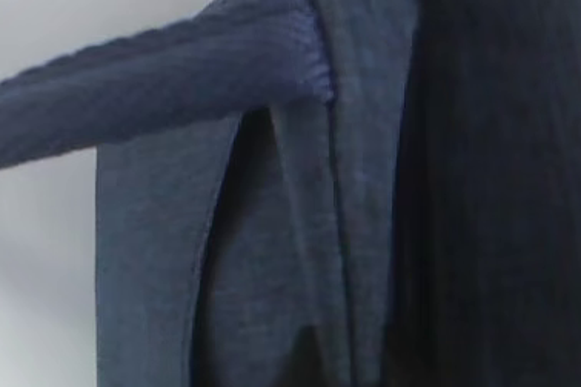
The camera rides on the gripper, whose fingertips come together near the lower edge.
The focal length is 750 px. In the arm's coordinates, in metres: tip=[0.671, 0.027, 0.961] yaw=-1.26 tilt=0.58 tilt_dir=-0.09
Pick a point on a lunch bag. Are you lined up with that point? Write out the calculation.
Lunch bag: at (460, 220)
Spot straight below the gripper: (233, 337)
Offset right in the picture ~ 0.014 m
Offset up in the picture ~ 0.025 m
Picture right, in the arm's axes = (cos(yaw), sin(yaw)) = (cos(-1.26), sin(-1.26)) = (0.306, -0.952)
Picture up, in the arm's axes = (-sin(yaw), cos(yaw)) = (0.952, 0.306)
Move = offset right * picture right + offset up * picture up = 0.014 * (0.306, -0.952) + 0.025 * (0.952, 0.306) = (0.028, -0.006) m
Target = tip + move = (0.671, 0.027) + (0.028, -0.006) = (0.699, 0.021) m
Distance to move = sqrt(0.028**2 + (-0.006)**2) = 0.029 m
Lined up (within 0.02 m)? 0.029 >= 0.02, so no
